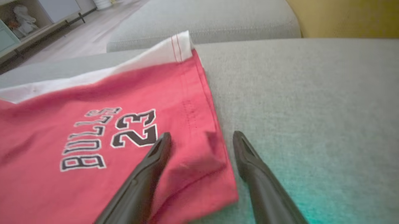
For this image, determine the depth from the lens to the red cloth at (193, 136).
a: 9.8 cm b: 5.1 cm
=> a
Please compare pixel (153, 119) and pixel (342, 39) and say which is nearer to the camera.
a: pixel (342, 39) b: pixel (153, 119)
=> b
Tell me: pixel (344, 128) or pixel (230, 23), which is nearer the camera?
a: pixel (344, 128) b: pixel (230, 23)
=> a
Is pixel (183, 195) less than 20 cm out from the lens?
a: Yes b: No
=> a
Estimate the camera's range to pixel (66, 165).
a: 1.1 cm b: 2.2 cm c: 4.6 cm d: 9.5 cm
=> d
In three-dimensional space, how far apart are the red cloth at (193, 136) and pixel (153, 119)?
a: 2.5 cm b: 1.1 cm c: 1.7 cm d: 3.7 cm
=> d
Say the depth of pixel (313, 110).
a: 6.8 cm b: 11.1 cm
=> b
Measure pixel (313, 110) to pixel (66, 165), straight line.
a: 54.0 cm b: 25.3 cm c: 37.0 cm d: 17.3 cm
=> d
